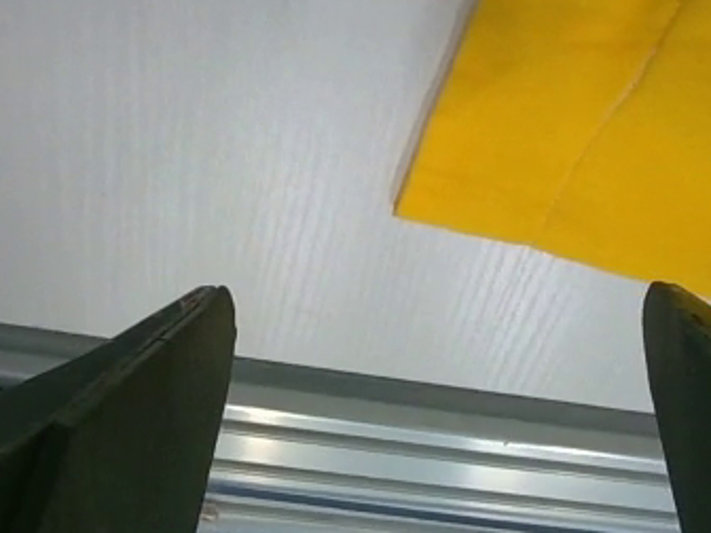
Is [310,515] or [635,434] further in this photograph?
[310,515]

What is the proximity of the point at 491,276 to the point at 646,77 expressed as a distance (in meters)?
0.082

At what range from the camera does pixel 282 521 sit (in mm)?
372

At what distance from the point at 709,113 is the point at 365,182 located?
9.0 cm

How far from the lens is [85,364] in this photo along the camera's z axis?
0.108 meters

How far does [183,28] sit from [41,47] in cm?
3.5

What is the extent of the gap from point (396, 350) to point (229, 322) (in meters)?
0.137

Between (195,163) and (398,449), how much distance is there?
160mm

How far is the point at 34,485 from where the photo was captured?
0.270 feet

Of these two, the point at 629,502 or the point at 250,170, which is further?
the point at 629,502

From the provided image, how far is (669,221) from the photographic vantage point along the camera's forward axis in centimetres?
22.2

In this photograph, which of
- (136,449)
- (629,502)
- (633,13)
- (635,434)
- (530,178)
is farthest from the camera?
(629,502)

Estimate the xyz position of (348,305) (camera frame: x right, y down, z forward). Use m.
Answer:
(-0.002, 0.012, 0.265)

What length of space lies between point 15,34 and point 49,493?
0.144 m

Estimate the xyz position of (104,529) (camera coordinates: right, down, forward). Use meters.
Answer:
(-0.028, 0.029, 0.098)

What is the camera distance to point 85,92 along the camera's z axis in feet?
0.680

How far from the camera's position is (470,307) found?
26.1cm

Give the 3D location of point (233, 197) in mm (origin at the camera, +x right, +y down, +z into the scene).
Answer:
(-33, -19, 231)

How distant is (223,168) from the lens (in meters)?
0.223

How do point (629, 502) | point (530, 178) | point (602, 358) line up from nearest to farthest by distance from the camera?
point (530, 178) < point (602, 358) < point (629, 502)

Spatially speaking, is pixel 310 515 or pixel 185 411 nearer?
pixel 185 411

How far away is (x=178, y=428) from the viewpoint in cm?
12.2

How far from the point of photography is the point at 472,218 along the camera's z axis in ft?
0.751
